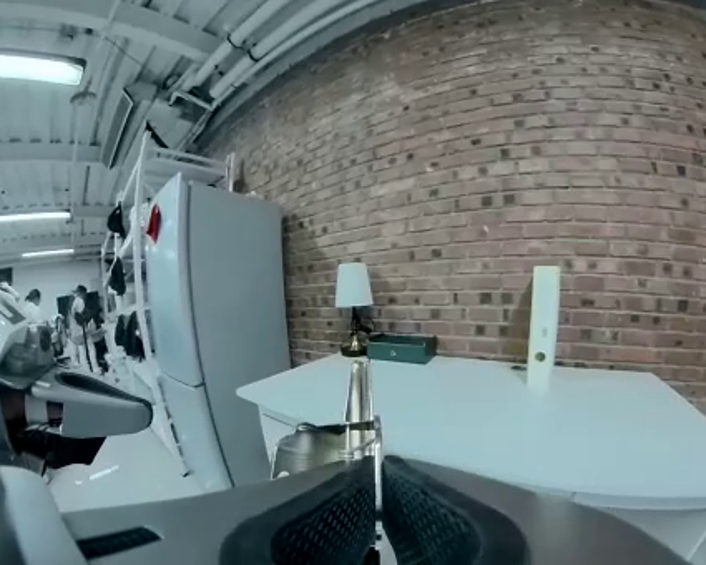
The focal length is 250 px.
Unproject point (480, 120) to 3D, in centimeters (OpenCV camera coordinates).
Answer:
(46.9, -64.7, 84.4)

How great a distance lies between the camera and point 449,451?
0.335m

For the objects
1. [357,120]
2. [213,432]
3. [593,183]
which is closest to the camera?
[593,183]

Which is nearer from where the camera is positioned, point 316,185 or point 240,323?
point 240,323

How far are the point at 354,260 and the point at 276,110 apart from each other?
122.3cm

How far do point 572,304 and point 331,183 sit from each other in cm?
115.3

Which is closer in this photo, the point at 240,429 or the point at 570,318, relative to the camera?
the point at 570,318

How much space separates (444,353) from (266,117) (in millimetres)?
1835

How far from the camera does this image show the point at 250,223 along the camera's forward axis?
46.48 inches

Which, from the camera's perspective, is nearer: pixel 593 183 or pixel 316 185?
pixel 593 183

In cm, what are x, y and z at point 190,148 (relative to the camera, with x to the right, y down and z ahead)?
(-159.1, -135.7, 220.6)

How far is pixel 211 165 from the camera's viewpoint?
170.3cm

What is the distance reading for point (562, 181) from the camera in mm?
682

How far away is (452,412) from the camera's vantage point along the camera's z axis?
46.3cm

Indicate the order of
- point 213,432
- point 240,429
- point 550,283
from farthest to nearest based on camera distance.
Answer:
point 240,429 > point 213,432 > point 550,283

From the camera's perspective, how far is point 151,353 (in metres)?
1.157

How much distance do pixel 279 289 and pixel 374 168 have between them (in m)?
0.746

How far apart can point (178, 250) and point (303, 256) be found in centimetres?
60.7

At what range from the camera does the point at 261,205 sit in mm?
1238

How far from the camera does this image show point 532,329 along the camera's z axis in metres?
0.538

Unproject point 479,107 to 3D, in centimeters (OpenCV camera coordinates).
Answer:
(46.8, -71.1, 84.5)

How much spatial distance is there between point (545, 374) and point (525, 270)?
38.6cm

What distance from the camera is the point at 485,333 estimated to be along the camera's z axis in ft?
2.684
